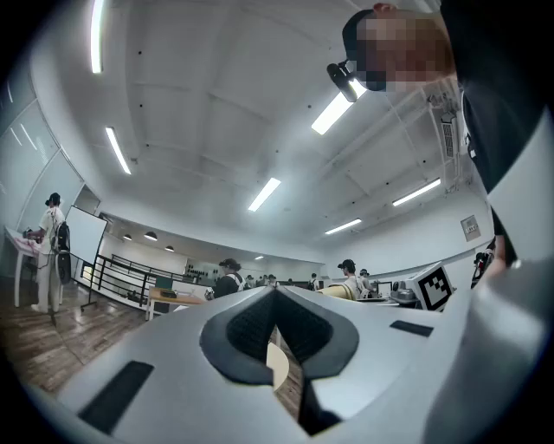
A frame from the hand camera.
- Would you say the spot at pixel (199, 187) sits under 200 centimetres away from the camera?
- No
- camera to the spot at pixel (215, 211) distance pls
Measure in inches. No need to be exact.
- 156 inches
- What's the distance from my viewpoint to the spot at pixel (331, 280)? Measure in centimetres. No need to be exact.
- 509 centimetres
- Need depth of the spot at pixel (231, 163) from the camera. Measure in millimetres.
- 2965 millimetres
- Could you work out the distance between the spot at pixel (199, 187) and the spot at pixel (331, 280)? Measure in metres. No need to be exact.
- 6.08 metres
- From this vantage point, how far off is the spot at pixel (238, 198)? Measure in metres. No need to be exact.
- 3.99 metres
